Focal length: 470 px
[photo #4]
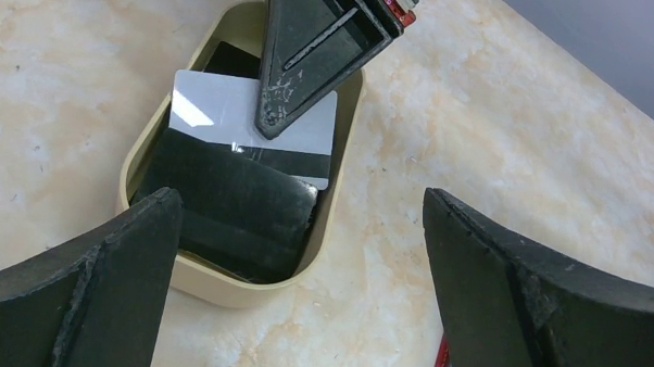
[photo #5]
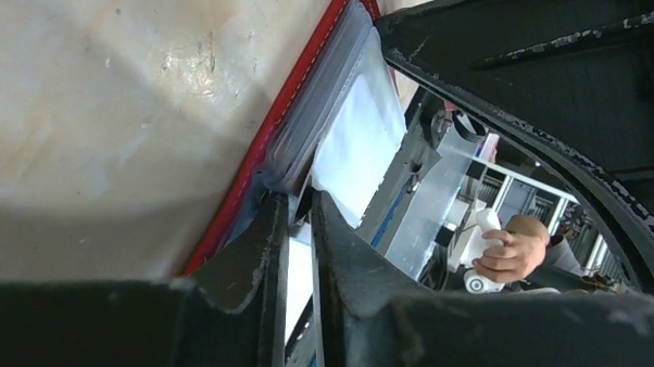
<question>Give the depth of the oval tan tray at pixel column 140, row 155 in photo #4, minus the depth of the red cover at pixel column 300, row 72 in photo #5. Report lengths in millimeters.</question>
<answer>81 millimeters</answer>
